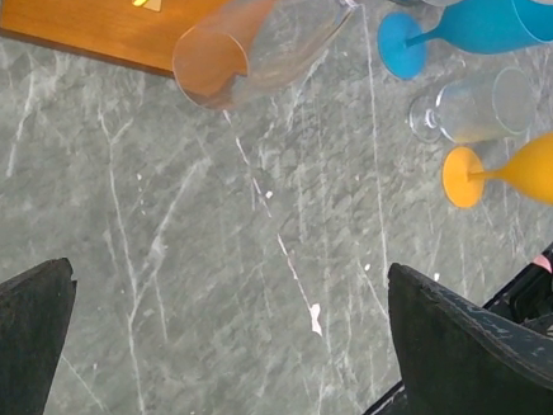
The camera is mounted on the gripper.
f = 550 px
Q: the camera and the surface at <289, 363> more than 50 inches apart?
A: No
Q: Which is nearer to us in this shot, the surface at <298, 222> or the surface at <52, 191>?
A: The surface at <52, 191>
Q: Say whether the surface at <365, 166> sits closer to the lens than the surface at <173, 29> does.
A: No
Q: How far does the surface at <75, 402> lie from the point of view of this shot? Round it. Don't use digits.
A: Seventeen inches
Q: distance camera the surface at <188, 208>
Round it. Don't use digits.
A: Nineteen inches
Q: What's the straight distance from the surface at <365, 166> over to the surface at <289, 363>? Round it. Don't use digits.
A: Nine inches
